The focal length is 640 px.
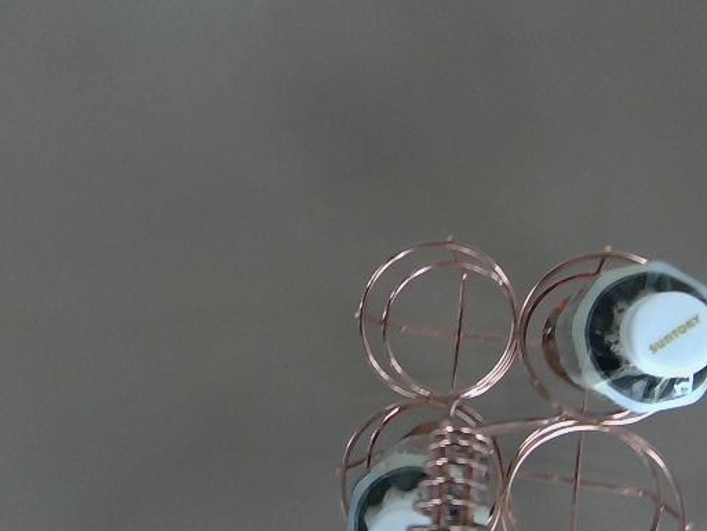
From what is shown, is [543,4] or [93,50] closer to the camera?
[543,4]

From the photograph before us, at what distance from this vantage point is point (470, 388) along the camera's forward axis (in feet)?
1.767

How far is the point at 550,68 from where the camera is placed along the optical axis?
0.530 meters

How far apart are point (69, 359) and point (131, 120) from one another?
0.811ft

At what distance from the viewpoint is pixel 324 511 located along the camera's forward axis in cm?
57.7

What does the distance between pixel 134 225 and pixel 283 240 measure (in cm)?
15.7

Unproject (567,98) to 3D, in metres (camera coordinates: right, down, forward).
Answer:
(0.176, -0.137, 0.526)

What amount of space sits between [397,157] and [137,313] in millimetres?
297

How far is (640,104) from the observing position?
0.509 meters

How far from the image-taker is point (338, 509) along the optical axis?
57.3cm

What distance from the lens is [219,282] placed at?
24.10 inches

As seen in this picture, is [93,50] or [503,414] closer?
[503,414]

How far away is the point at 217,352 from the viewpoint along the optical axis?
61.1 cm

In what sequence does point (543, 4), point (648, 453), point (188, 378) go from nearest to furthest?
1. point (648, 453)
2. point (543, 4)
3. point (188, 378)

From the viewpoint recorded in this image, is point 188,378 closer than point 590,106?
No

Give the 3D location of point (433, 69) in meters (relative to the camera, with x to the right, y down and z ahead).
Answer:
(0.069, -0.169, 0.558)

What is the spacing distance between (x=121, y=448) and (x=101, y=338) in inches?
4.37

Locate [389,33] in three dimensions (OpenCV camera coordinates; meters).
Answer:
(0.032, -0.204, 0.571)

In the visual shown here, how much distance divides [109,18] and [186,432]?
414 mm

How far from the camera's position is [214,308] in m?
0.613

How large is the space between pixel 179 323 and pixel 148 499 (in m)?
0.177

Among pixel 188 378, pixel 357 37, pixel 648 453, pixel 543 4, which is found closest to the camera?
pixel 648 453

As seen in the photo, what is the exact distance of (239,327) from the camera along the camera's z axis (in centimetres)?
60.5
